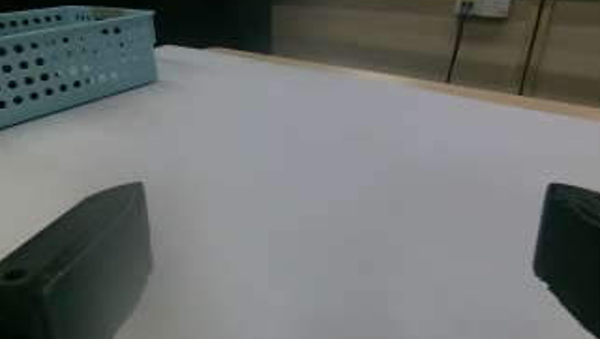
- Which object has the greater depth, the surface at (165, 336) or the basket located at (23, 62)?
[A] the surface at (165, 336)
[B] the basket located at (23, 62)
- B
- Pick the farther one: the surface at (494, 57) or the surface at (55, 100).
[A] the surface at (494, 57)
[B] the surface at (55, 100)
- A
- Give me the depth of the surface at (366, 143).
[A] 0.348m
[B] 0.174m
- A
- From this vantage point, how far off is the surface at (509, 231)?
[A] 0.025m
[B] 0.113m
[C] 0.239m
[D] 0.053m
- C
